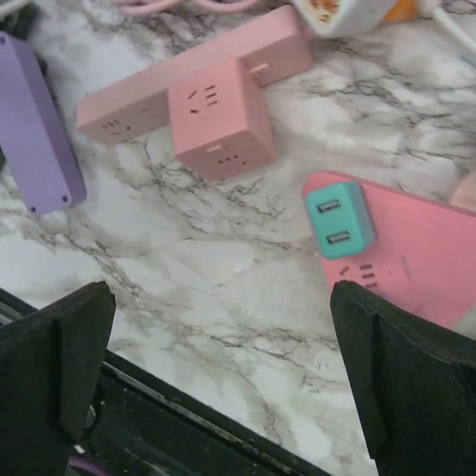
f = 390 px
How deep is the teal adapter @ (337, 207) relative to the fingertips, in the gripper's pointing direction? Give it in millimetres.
69 millimetres

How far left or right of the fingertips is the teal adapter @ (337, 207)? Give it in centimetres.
6.1 centimetres to the right

